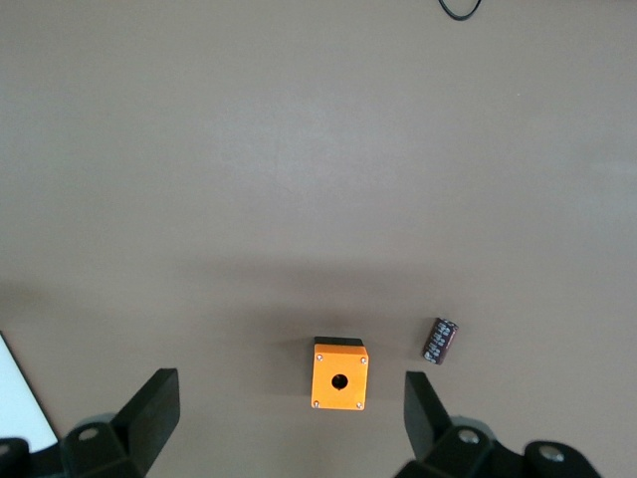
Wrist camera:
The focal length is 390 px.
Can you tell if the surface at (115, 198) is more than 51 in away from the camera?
no
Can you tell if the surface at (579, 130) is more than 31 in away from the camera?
no
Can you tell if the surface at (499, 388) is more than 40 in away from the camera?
no
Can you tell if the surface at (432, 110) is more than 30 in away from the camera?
no
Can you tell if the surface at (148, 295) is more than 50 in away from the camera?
no
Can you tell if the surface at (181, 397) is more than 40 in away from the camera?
no
